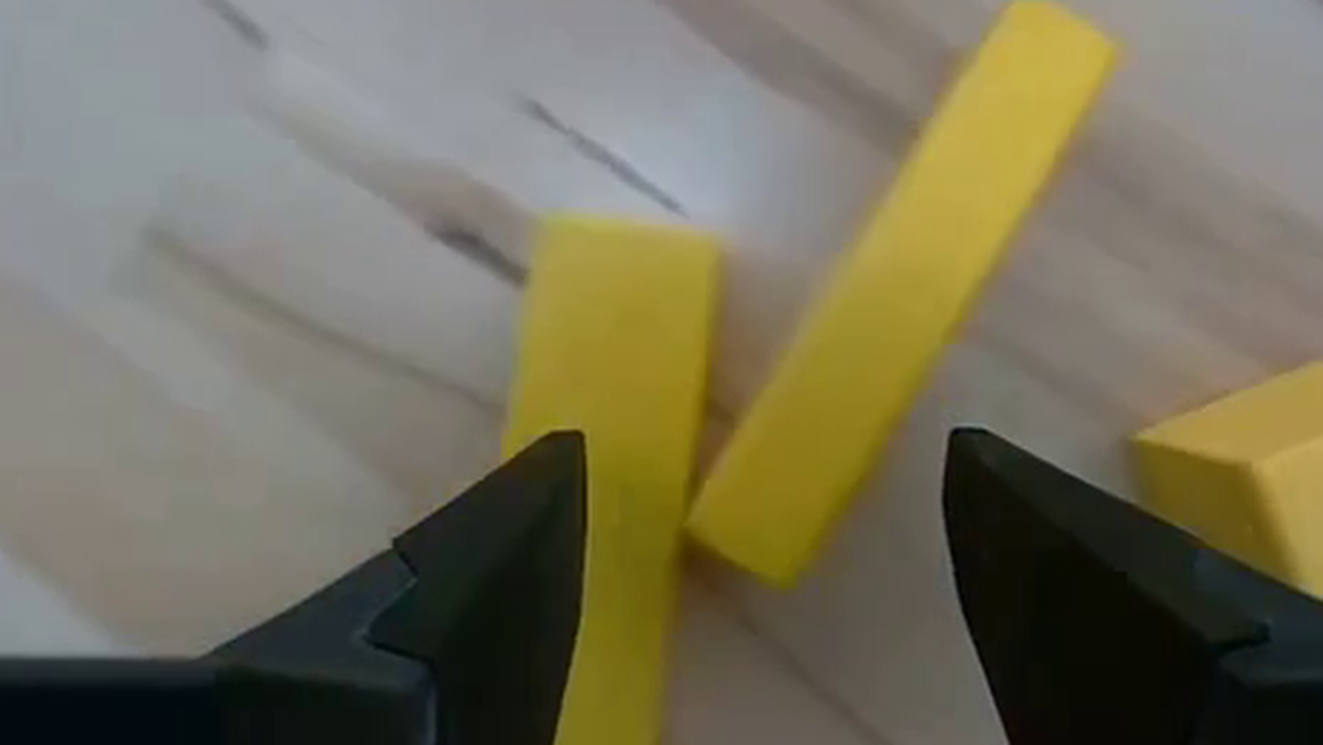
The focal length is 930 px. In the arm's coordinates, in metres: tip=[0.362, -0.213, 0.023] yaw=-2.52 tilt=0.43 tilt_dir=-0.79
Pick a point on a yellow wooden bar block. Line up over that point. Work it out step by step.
Yellow wooden bar block: pixel (618, 311)
Spot straight below the gripper: (763, 472)
Gap right in the image: about -0.018 m
Gap up in the image: about 0.021 m
Image right, in the arm's axes = (cos(yaw), sin(yaw)) = (cos(-2.52), sin(-2.52)) = (-0.813, -0.582)
Image up, in the arm's axes = (-sin(yaw), cos(yaw)) = (0.582, -0.813)
Move = gap right * image right + gap up * image up = -0.018 * (-0.813, -0.582) + 0.021 * (0.582, -0.813) = (0.027, -0.007) m
Target = tip + move = (0.362, -0.213) + (0.027, -0.007) = (0.389, -0.220) m
Length of the move = sqrt(0.027^2 + (-0.007)^2) = 0.028 m
Lined up before the move (within 0.02 m)? 0.028 >= 0.02, so no
